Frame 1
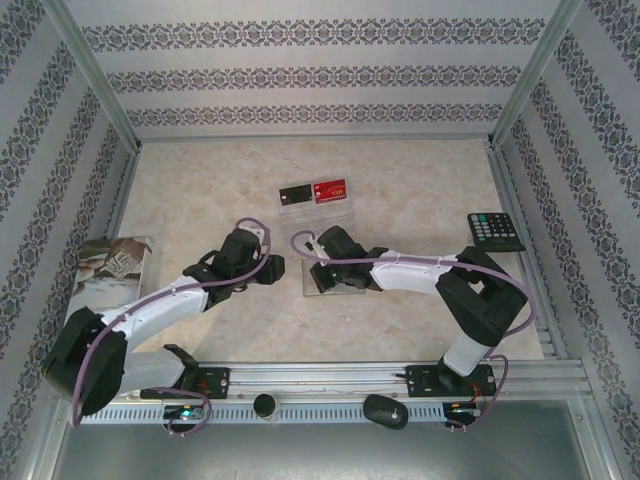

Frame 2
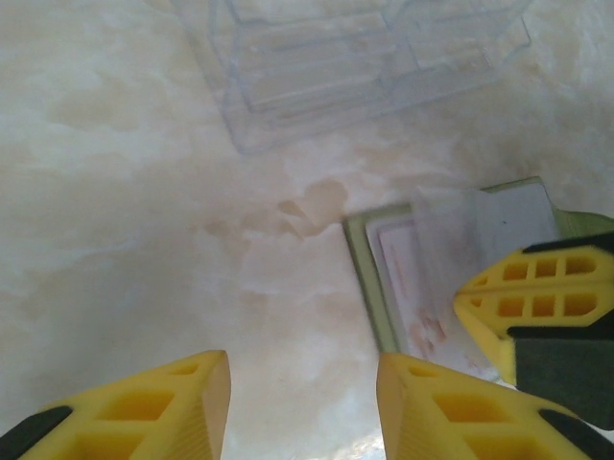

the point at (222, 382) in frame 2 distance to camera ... 8.6 centimeters
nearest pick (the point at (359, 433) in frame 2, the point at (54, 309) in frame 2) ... The point at (54, 309) in frame 2
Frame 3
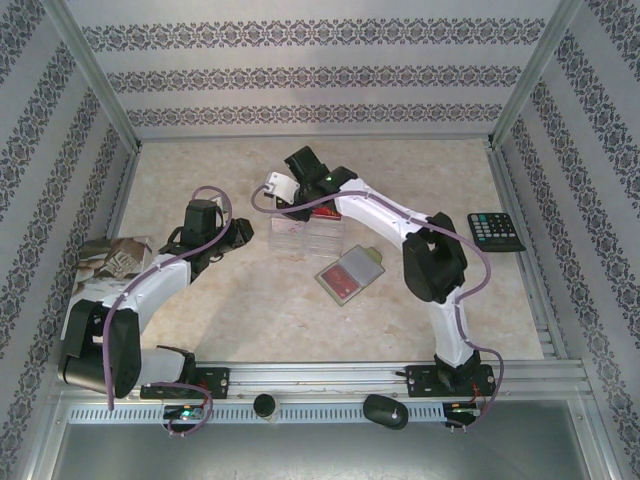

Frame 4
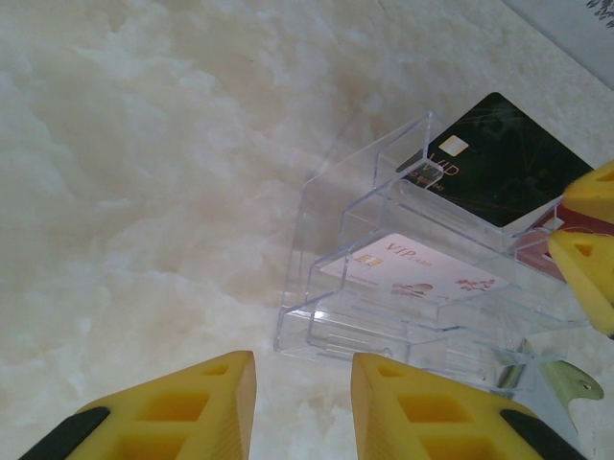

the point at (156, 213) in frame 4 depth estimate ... 18.5 centimeters
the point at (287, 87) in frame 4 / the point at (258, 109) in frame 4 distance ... 3.0 centimeters
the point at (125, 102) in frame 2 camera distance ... 16.8 centimeters
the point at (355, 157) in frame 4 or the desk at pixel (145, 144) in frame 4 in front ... The desk at pixel (145, 144) in frame 4
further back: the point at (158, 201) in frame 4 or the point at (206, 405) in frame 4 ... The point at (158, 201) in frame 4
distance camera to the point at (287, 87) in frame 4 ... 24.5 centimeters
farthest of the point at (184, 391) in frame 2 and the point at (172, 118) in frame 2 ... The point at (172, 118) in frame 2
